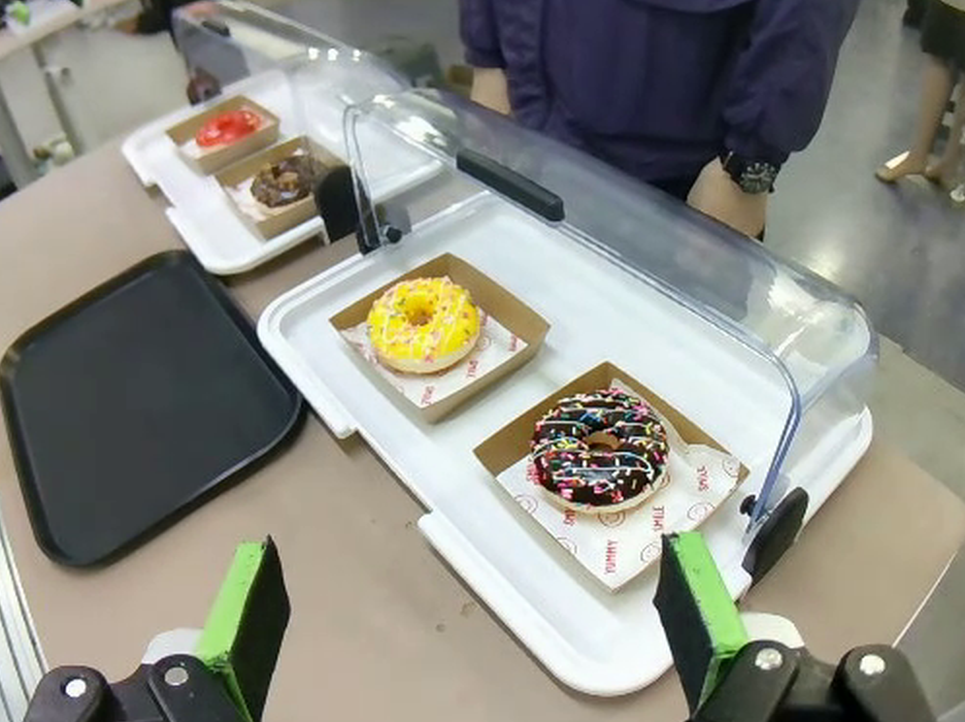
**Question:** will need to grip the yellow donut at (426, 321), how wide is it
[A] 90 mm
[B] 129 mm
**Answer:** [A]

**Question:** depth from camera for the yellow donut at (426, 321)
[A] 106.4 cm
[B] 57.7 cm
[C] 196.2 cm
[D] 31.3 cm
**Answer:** [B]

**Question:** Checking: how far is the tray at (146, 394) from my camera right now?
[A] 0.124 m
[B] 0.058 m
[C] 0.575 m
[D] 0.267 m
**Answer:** [C]

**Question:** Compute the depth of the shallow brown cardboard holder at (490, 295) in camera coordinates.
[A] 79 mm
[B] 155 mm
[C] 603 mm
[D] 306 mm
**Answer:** [C]

